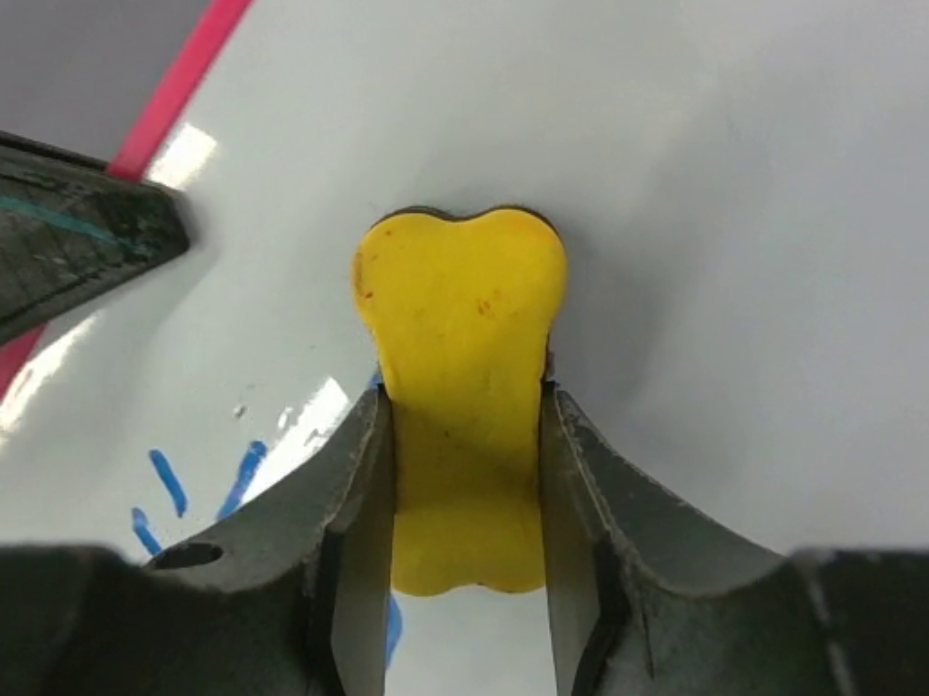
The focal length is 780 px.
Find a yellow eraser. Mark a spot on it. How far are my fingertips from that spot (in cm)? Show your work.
Where the fingertips would meet: at (472, 407), depth ≈ 15.0 cm
Yellow eraser: at (459, 281), depth ≈ 13.4 cm
Ahead = object depth − fingertip depth = 13.4 − 15.0 = -1.6 cm
Right of the fingertips ≈ -0.2 cm
Down from the fingertips ≈ -2.3 cm
Straight-line distance = √(ahead² + right² + down²) = √((-1.6)² + (-0.2)² + (-2.3)²) = 2.8 cm
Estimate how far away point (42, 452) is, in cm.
15.6
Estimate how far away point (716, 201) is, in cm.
15.0
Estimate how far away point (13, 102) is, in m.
0.445
